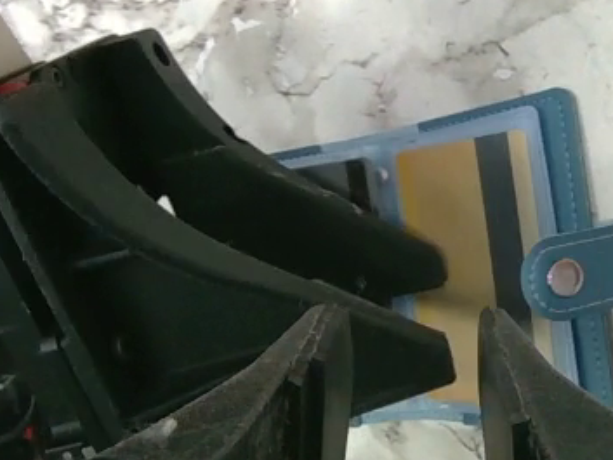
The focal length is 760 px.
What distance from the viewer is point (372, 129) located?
27.1 centimetres

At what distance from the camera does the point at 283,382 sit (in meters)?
0.103

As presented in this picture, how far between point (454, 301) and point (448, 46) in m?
0.084

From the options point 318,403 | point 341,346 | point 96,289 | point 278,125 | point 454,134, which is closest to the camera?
point 318,403

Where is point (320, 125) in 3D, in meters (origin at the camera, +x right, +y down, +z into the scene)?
(0.006, -0.040, 0.291)

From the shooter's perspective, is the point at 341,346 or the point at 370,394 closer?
the point at 341,346

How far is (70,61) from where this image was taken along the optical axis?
0.704 feet

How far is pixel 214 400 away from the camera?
100mm

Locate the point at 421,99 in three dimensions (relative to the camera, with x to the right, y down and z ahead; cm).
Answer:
(3.9, -4.4, 25.3)

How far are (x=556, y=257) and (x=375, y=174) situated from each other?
8.8 cm

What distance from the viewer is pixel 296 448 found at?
0.313ft

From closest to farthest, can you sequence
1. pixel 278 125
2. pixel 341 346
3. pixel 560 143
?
pixel 341 346
pixel 560 143
pixel 278 125

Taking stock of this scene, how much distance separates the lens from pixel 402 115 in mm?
260

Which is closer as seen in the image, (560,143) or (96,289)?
(96,289)

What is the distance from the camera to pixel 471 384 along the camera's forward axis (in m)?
0.246

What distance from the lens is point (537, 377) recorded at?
0.324 feet

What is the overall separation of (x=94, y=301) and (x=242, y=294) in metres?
0.034

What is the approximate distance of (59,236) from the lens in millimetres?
178

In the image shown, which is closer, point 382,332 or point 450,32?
point 382,332

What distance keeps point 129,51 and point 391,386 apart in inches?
4.82

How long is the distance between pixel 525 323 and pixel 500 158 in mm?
52

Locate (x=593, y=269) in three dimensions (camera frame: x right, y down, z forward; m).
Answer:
(0.077, 0.011, 0.193)

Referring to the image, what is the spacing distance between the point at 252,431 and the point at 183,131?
160 millimetres
